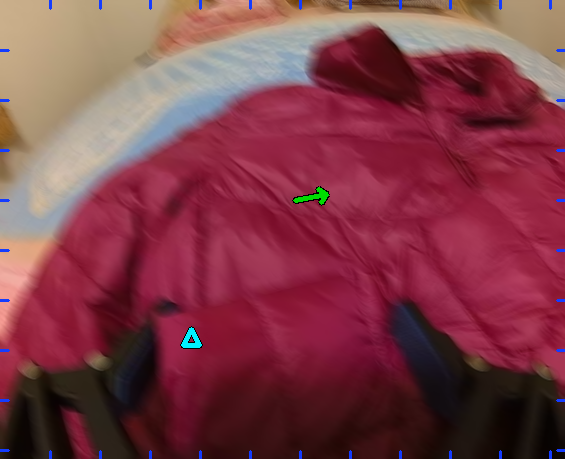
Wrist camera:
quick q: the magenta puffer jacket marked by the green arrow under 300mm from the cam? yes
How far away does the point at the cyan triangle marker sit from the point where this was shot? The camera is 80mm from the point at the cyan triangle marker.
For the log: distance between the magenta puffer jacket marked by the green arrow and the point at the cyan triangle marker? They're about 94mm apart.
